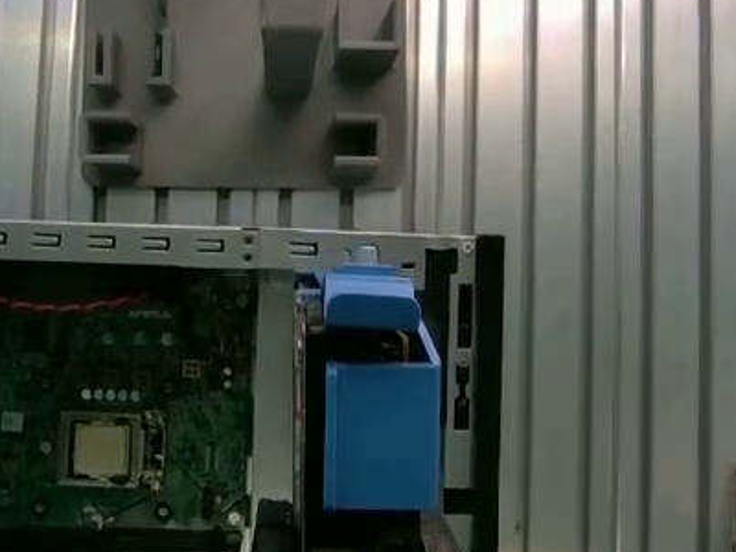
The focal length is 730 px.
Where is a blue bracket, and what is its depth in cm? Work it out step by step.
Position in the image: (383, 405)
Edges: (382, 267), (384, 510)
Apparent size = sqrt((384 - 382)**2 + (510 - 267)**2) = 243 px
True size ~ 4.4 cm
Depth = focal length * true size / apparent size = 730 * 4.4 / 243 = 13.2 cm
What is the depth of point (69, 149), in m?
0.468
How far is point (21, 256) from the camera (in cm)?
29.3
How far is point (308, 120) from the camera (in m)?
0.466
